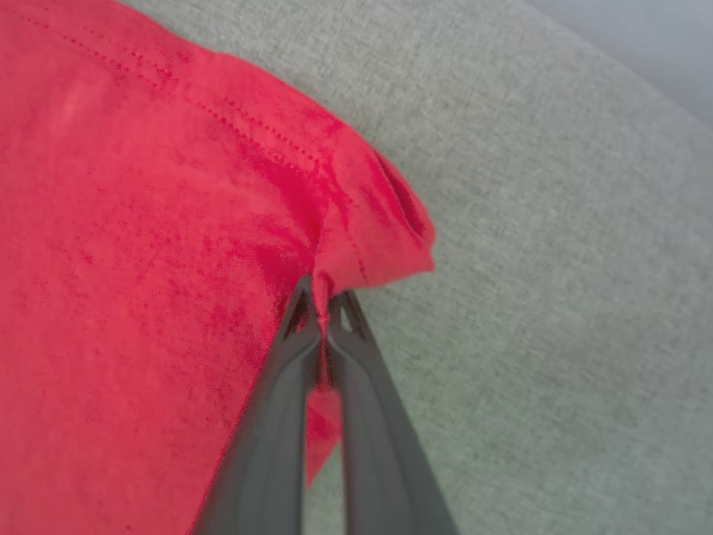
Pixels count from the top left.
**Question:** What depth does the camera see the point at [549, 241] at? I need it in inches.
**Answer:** 5 inches.

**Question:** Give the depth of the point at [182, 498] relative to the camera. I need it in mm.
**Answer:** 100 millimetres.

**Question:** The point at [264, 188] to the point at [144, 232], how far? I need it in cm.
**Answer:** 4 centimetres.

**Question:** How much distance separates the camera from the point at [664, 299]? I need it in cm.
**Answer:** 13 centimetres.

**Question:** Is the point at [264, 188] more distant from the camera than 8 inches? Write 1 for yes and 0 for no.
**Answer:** 0

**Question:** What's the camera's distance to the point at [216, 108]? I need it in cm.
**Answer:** 10 centimetres.

